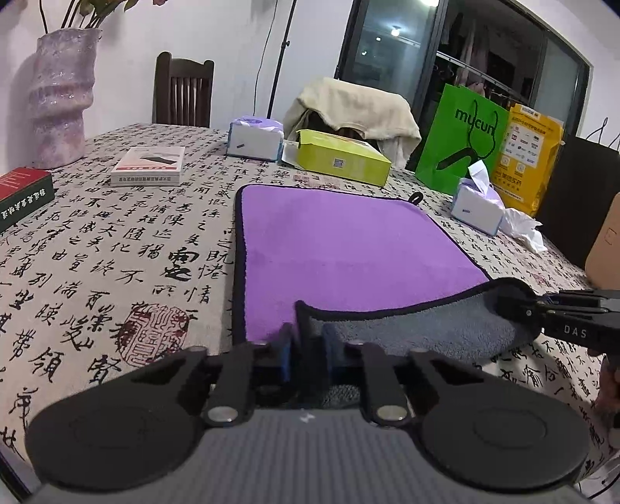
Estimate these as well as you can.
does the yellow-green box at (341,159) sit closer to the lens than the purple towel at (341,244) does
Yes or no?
no

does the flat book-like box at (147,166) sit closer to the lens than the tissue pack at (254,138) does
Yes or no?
yes

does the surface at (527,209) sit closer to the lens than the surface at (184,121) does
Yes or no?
yes

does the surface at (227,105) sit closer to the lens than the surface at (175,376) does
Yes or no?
no

